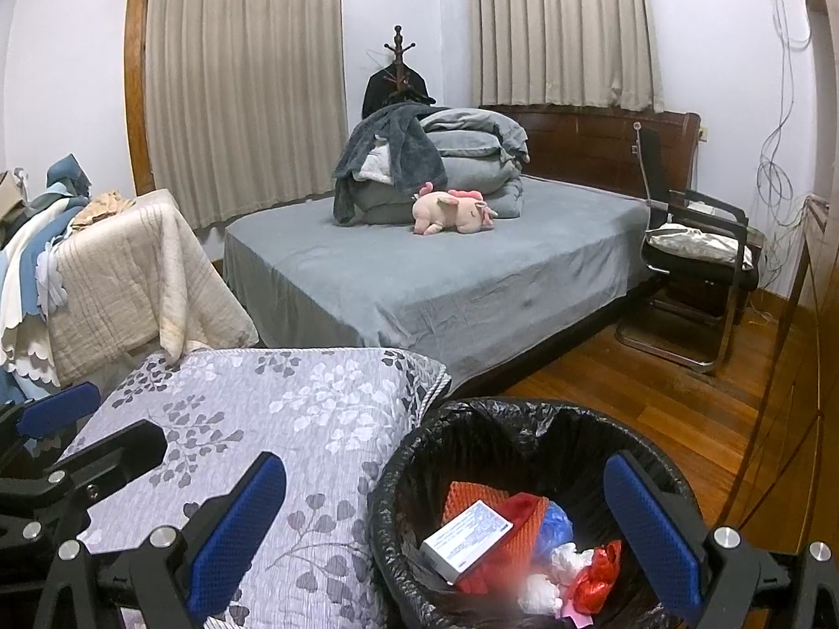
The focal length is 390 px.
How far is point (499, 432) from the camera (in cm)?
45.9
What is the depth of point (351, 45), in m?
2.25
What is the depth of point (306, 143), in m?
2.41
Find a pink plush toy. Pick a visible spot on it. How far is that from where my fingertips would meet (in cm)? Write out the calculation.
Where the fingertips would meet: at (449, 456), depth ≈ 12.9 cm
Pink plush toy: at (463, 212), depth ≈ 134.0 cm
Forward = object depth - fingertip depth = 134.0 - 12.9 = 121.1 cm
Right of the fingertips ≈ 6.0 cm
Down from the fingertips ≈ -52.5 cm
Total distance = sqrt(forward^2 + right^2 + down^2) = sqrt(121.1^2 + 6.0^2 + (-52.5)^2) = 132.1 cm
